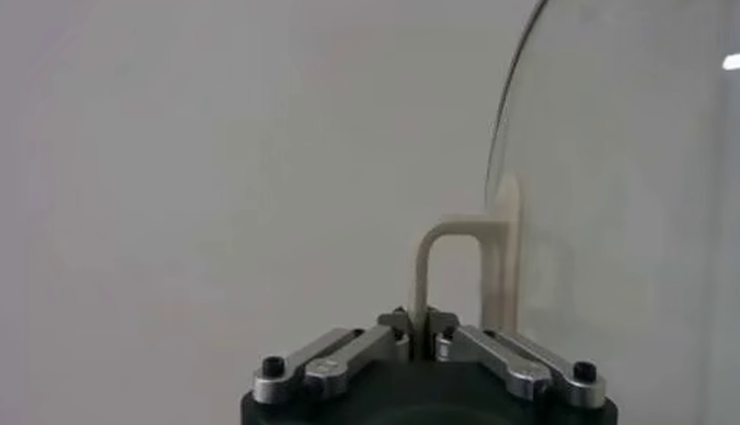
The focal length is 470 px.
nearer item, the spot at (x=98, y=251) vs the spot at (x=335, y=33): the spot at (x=335, y=33)
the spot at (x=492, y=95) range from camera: 485 millimetres
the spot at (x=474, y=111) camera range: 491 millimetres
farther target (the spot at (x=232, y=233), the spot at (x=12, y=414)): the spot at (x=12, y=414)
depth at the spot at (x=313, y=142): 536 millimetres
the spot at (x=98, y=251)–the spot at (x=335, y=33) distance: 401 millimetres
